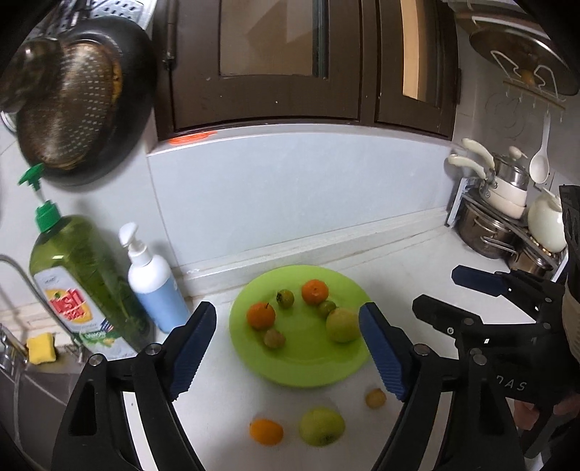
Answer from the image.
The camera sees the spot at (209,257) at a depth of 35 centimetres.
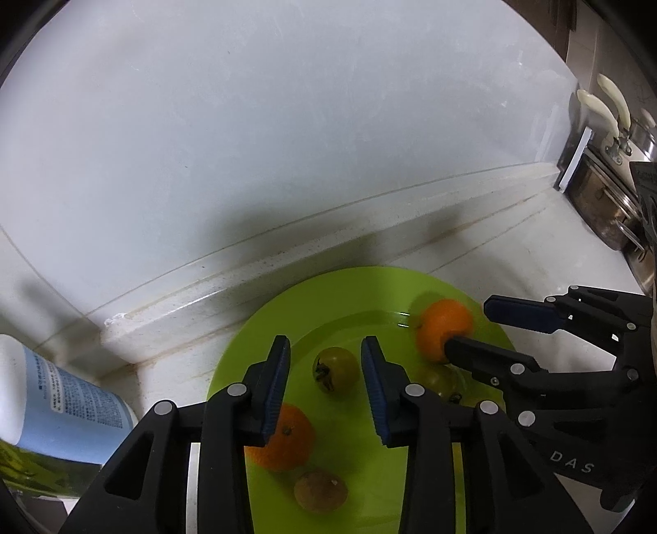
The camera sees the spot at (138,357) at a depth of 16 centimetres.
